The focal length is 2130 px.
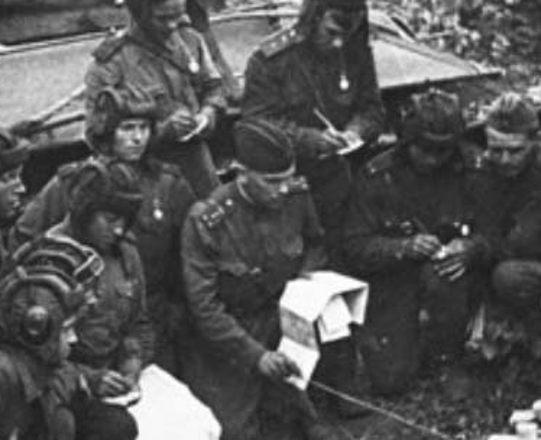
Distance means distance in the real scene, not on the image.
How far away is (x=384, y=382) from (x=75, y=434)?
1.85 metres

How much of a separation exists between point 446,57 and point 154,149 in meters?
1.93

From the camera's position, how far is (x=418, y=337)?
896 centimetres

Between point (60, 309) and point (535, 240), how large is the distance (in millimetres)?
2799

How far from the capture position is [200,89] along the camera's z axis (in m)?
9.05

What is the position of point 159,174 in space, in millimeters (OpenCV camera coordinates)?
(-440, -181, 8484)

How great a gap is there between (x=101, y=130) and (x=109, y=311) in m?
0.83

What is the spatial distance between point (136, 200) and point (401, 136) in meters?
1.60

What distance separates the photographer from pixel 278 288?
28.2 feet

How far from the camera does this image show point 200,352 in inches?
335

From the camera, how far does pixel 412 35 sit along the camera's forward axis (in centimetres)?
1073

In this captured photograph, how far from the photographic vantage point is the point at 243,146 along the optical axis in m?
8.52

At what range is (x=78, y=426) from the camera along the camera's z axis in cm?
738

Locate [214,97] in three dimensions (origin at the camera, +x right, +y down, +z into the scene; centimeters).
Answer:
(-24, -52, 904)

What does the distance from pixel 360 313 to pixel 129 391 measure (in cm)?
134

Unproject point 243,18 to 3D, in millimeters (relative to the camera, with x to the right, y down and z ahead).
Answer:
(-126, -953, 10075)

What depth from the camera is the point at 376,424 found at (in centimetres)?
855

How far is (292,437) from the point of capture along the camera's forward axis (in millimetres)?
8459

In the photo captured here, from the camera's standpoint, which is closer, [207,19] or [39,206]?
[39,206]
